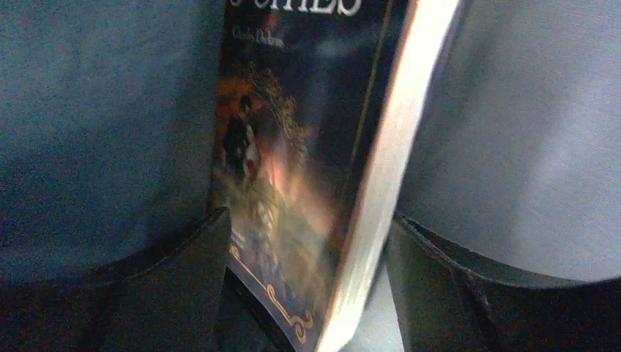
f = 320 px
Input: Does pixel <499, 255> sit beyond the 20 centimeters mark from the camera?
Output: No.
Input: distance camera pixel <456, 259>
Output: Roughly 8 centimeters.
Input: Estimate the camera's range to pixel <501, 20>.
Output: Roughly 12 centimeters.
